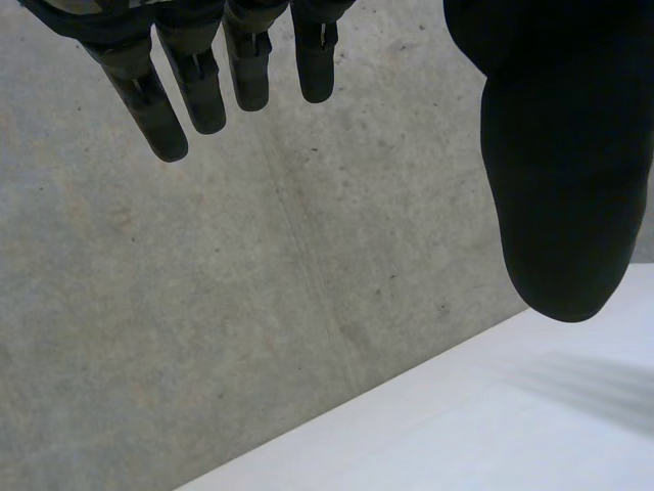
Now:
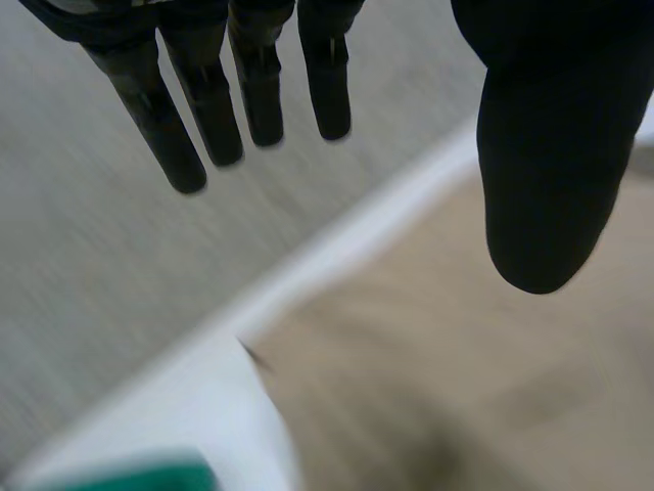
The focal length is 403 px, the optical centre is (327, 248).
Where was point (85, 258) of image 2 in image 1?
[154, 358]
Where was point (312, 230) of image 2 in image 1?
[380, 377]
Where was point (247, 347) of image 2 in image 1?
out of view
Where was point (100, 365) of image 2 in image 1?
[130, 477]
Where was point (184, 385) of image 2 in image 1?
out of view
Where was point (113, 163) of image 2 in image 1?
[209, 272]
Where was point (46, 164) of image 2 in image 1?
[151, 262]
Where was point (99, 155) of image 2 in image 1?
[199, 263]
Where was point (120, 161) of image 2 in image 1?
[215, 271]
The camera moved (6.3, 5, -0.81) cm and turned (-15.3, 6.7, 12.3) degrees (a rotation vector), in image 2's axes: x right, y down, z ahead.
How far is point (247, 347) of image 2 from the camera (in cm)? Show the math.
Same point in image 1: out of view, so can't triangulate
Depth by eye: about 50.4 cm
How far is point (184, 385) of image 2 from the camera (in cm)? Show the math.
Same point in image 1: out of view, so can't triangulate
Depth by eye: about 51.6 cm
